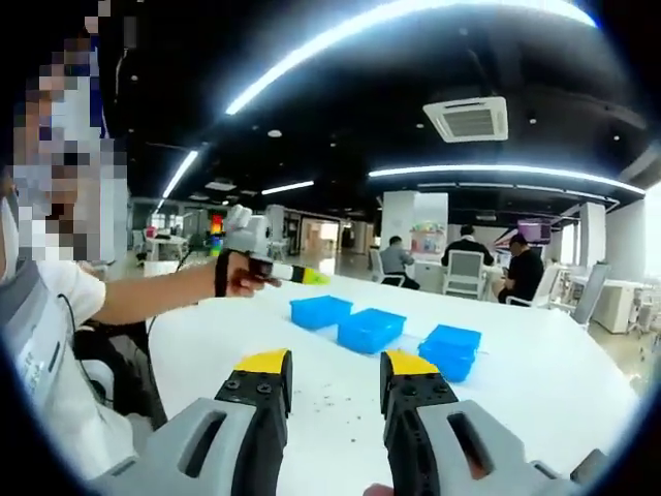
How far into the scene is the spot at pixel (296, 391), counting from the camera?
~0.30 m
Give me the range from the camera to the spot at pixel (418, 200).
~4.15 m
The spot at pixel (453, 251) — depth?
~2.33 m
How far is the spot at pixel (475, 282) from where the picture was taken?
~2.19 m
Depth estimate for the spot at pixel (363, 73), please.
~1.69 m
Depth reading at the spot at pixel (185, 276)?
~0.30 m
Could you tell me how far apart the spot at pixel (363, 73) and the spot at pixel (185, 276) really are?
~2.38 m
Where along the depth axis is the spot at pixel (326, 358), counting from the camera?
~0.42 m
